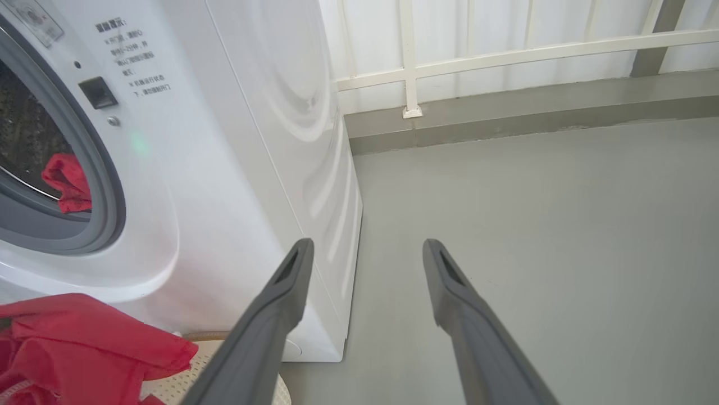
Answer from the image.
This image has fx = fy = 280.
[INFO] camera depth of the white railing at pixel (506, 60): 90.5cm
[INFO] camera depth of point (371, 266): 61.8cm
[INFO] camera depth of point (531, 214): 64.9cm
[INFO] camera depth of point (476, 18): 88.7cm
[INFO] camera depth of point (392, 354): 46.4cm
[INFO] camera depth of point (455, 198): 74.3cm
